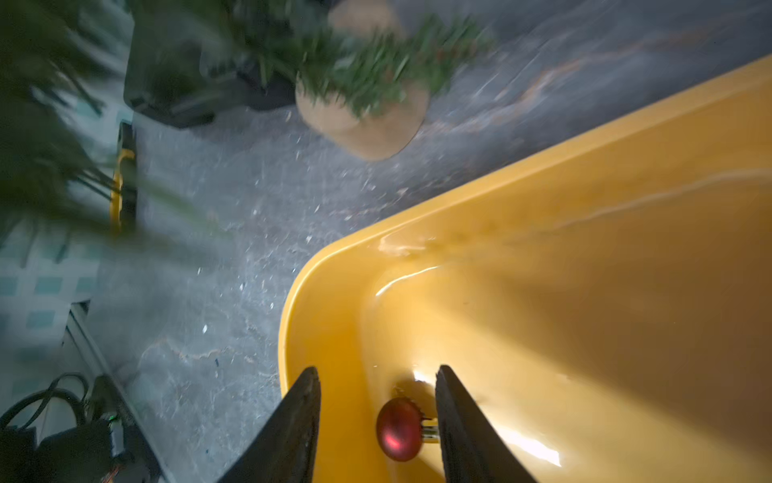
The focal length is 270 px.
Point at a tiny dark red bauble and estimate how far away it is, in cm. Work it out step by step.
Location: (398, 425)
Endpoints: (376, 429), (421, 429)
Span in pixels = 421 - 376 = 45 px
Actual span ≈ 2.7 cm
Distance = focal length × actual span / span in pixels = 270 × 2.7 / 45 = 16.2 cm
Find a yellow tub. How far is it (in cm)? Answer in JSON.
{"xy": [577, 279], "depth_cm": 13.3}
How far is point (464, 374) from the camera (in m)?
0.155
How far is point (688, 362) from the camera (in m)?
0.112
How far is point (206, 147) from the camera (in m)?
0.316
